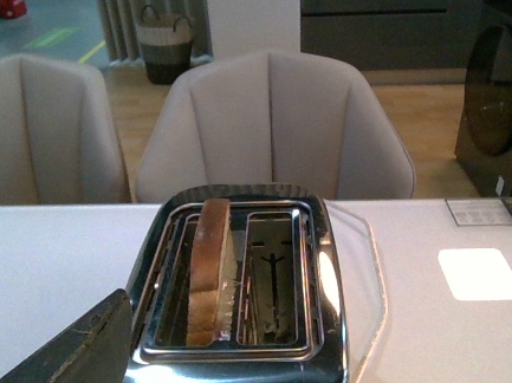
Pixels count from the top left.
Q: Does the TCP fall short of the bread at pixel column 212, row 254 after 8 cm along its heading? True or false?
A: true
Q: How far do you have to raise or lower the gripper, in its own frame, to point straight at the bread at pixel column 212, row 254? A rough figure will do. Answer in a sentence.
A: It's 11 cm down in the gripper's frame.
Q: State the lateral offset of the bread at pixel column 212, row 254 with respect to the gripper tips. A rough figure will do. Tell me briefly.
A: About 6 cm to the left.
